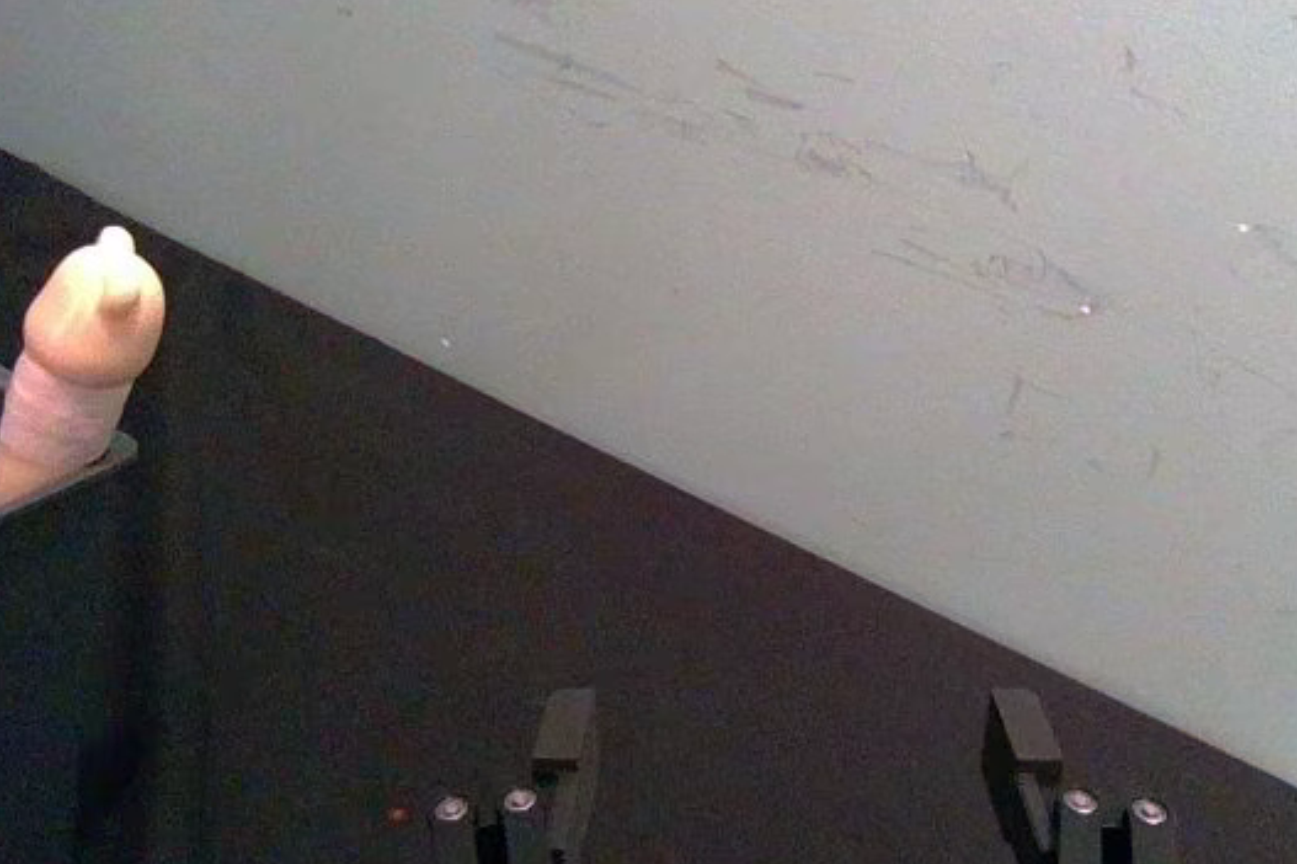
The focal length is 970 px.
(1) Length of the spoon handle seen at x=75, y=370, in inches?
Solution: 1.8
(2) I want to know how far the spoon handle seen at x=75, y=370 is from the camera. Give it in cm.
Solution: 14.2
